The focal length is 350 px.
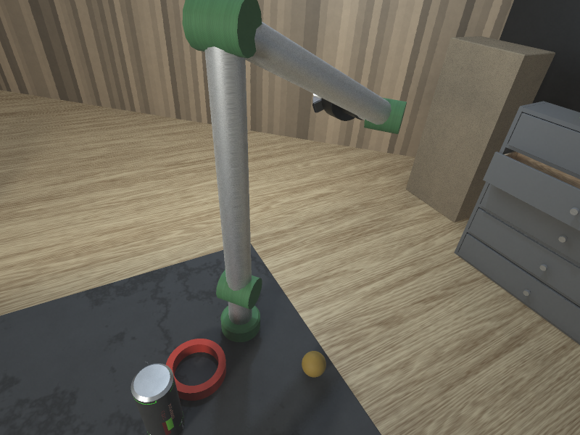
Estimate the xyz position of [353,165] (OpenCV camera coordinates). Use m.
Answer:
(0.469, -0.383, 2.608)

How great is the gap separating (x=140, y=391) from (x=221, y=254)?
431 mm

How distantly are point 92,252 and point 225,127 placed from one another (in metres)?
1.584

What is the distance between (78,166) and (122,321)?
2066mm

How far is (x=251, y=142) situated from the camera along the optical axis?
2.826 meters

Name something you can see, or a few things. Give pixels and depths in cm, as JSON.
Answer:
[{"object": "ball", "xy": [314, 364], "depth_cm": 59.7}, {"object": "can", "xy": [158, 400], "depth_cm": 44.9}]

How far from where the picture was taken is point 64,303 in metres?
0.715

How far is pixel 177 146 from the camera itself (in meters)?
2.693

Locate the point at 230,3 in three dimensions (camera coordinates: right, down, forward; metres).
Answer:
(-0.058, -0.206, 0.339)

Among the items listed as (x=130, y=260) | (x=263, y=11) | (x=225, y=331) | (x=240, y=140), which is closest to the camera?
(x=240, y=140)

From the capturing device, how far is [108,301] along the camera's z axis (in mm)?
724

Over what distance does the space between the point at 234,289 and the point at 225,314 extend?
10.1 centimetres

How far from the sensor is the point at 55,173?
2.268 metres

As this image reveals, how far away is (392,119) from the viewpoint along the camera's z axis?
2.013ft

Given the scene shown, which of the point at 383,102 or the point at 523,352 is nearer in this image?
the point at 383,102

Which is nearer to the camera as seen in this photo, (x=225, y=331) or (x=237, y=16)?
(x=237, y=16)

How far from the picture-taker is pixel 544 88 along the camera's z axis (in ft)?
6.752

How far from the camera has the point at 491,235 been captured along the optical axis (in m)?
1.645
